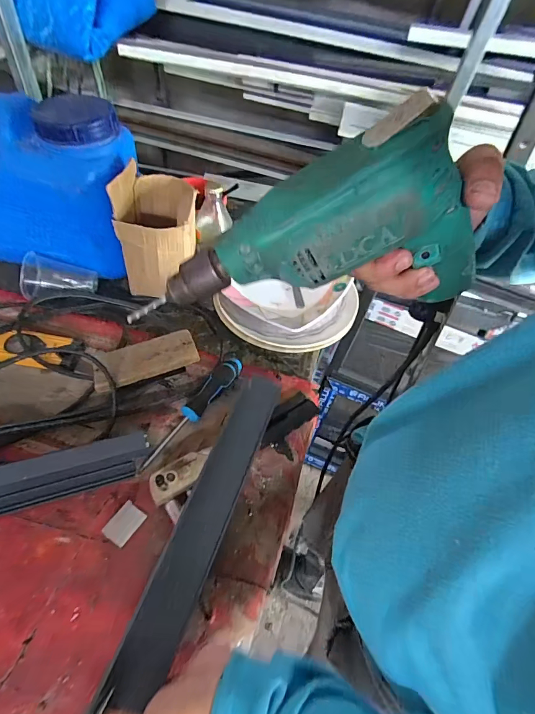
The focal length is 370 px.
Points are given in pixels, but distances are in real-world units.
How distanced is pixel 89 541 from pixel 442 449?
0.396m

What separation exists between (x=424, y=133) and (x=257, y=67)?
788 mm

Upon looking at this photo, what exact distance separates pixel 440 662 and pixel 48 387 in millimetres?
544

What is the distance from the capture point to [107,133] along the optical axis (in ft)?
1.717

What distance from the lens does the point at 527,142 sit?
0.572 metres

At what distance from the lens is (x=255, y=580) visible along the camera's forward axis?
423 millimetres

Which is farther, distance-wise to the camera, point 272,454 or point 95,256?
point 95,256

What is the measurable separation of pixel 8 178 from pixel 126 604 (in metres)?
0.577

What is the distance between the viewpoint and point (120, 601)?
0.389 metres

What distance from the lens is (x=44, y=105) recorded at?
1.698 feet

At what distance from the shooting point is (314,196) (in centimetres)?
20.7

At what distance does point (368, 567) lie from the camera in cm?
28.3

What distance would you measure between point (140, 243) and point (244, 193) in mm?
551

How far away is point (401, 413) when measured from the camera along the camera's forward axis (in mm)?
309

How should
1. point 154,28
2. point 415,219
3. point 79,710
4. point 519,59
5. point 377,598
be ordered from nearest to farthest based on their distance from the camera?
point 415,219, point 377,598, point 79,710, point 519,59, point 154,28

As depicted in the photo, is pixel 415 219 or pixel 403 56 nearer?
pixel 415 219

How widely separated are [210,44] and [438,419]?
1266mm

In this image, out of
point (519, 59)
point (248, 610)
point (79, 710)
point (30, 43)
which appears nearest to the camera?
point (79, 710)

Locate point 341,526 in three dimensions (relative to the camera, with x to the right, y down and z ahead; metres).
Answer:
(0.066, 0.152, 0.337)

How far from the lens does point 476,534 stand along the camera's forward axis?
0.199 metres

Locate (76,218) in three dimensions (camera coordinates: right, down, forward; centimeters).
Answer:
(-29.3, -21.1, 57.4)

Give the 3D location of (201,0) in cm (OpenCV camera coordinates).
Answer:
(-18.0, -97.0, 101.9)

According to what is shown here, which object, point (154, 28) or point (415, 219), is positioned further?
point (154, 28)
